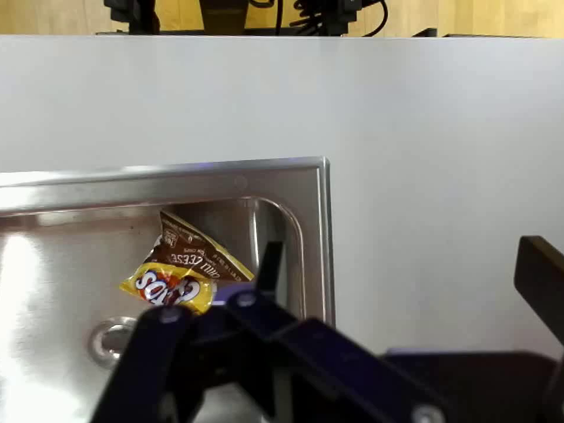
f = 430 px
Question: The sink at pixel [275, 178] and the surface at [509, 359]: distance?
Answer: About 32.8 cm

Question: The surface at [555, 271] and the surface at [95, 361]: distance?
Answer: About 52.0 cm

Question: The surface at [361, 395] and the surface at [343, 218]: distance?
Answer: About 36.3 cm

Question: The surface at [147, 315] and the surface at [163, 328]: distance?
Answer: About 0.8 cm

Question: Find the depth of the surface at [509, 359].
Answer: About 9.0 cm

